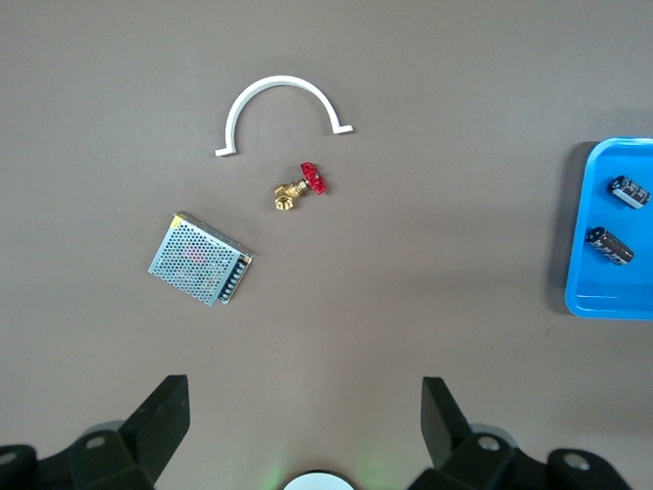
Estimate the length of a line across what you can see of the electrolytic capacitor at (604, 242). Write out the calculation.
Physical size ≈ 7.1 cm
Opposite edges: (590, 231), (629, 262)
Size in pixels = √((629 − 590)² + (262 − 231)²) = 50 px
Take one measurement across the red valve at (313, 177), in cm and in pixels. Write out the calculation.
Physical size ≈ 4.9 cm
Opposite edges: (304, 163), (323, 192)
Size in pixels = √((323 − 304)² + (192 − 163)²) = 35 px
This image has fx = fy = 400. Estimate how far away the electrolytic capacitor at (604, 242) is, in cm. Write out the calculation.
Distance from the camera = focal length × physical size / size in pixels = 400 × 7.1 / 50 = 56.8 cm
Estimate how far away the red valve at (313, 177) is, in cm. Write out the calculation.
Distance from the camera = focal length × physical size / size in pixels = 400 × 4.9 / 35 = 56.0 cm
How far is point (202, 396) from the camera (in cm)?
67.4
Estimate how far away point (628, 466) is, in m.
0.677
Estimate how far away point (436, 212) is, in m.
0.599
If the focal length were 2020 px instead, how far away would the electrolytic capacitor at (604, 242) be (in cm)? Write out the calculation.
Distance from the camera = focal length × physical size / size in pixels = 2020 × 7.1 / 50 = 286.8 cm
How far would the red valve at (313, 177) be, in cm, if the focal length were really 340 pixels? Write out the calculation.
Distance from the camera = focal length × physical size / size in pixels = 340 × 4.9 / 35 = 47.6 cm
